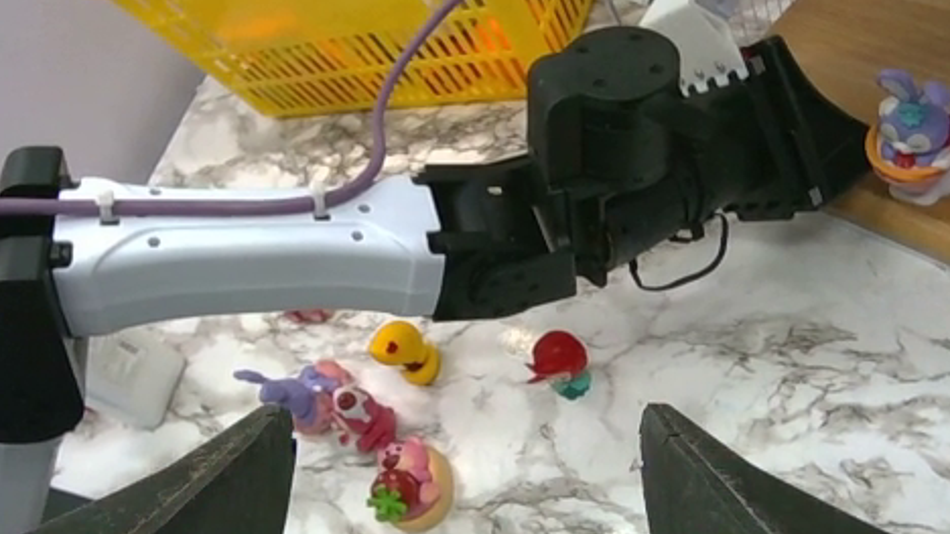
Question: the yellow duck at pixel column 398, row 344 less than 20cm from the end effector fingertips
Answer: no

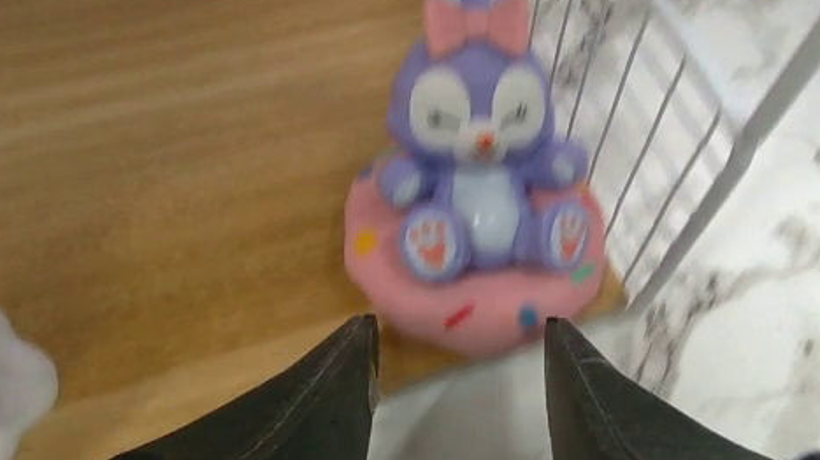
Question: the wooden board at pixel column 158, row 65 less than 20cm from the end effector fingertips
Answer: yes

